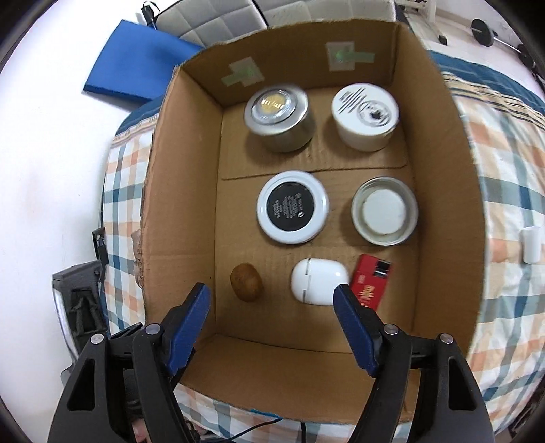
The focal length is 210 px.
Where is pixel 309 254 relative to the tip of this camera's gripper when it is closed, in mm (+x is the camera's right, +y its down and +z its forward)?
(42, -12, 91)

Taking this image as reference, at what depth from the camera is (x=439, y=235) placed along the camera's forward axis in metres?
0.134

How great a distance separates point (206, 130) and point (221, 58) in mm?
98

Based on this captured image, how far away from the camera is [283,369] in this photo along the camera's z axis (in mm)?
177

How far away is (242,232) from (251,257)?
3.2cm

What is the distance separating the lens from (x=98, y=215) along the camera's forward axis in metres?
0.476

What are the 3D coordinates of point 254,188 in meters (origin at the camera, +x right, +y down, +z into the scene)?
(-0.018, -0.052, 0.249)

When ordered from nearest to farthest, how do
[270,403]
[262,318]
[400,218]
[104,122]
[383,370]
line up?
[383,370]
[270,403]
[400,218]
[262,318]
[104,122]

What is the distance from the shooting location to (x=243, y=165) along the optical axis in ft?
0.836

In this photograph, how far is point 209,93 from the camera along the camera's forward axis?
0.775 feet

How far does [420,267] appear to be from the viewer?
17.2cm

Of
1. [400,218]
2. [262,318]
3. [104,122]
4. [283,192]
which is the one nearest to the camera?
[400,218]

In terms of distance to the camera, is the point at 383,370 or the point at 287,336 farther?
the point at 287,336

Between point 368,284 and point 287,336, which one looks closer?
point 368,284

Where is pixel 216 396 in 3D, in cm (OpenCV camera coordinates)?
(-4.5, 13.9, 13.2)

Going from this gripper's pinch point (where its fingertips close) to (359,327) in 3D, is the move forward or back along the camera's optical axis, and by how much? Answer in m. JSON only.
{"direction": "back", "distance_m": 0.055}

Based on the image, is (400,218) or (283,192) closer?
(400,218)

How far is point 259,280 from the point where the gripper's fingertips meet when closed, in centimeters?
10.2

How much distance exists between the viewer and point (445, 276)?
12.0 cm

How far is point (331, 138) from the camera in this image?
217 millimetres

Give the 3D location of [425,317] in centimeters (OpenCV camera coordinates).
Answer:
(14.8, 8.2, 14.7)

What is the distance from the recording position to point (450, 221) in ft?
0.375

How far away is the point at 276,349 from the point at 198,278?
4.89 inches

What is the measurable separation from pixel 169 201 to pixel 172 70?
0.651 m

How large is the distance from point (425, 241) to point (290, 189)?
0.486 ft

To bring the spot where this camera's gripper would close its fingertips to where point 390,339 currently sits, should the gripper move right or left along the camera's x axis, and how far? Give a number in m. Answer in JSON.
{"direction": "right", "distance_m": 0.045}

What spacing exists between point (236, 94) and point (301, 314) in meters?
0.293
